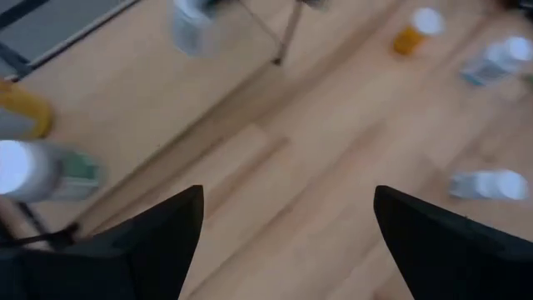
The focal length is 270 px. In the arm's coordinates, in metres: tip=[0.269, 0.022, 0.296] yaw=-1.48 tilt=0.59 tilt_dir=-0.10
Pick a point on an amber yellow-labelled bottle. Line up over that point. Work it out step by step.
Amber yellow-labelled bottle: pixel (25, 109)
Going straight down, the gripper lands at: (250, 210)
Error right in the image ~ -0.269 m
Error up in the image ~ 0.113 m
Image right, in the arm's axes = (cos(yaw), sin(yaw)) = (cos(-1.48), sin(-1.48)) = (0.091, -0.996)
Image up, in the arm's axes = (-sin(yaw), cos(yaw)) = (0.996, 0.091)
Move = error right * image right + error up * image up = -0.269 * (0.091, -0.996) + 0.113 * (0.996, 0.091) = (0.088, 0.278) m
Goal = tip + move = (0.269, 0.022) + (0.088, 0.278) = (0.357, 0.300) m
Distance to move = sqrt(0.088**2 + 0.278**2) = 0.292 m
Lined up to begin with (within 0.02 m)? 0.292 >= 0.02, so no
